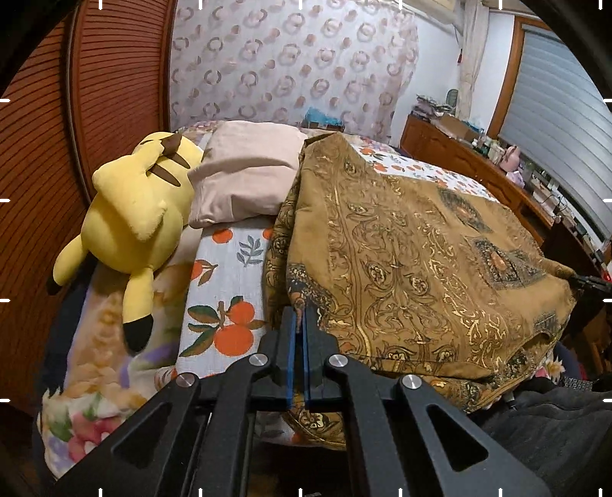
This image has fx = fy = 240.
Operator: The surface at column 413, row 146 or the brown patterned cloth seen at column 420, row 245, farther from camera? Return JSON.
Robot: {"estimate": "surface at column 413, row 146"}
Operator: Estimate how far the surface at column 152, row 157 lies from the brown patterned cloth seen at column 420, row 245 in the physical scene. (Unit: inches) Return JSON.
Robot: {"estimate_in": 19.6}
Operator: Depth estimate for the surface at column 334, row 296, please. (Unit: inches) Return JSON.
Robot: {"estimate_in": 5.9}
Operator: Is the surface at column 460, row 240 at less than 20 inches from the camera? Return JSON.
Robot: {"estimate": true}
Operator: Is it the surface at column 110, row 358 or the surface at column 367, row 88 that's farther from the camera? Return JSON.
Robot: {"estimate": "surface at column 367, row 88"}
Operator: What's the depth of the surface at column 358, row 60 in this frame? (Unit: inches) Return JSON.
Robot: {"estimate_in": 58.3}
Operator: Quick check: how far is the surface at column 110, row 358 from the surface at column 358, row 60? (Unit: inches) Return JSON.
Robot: {"estimate_in": 94.5}
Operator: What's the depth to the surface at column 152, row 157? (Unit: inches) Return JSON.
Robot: {"estimate_in": 15.1}
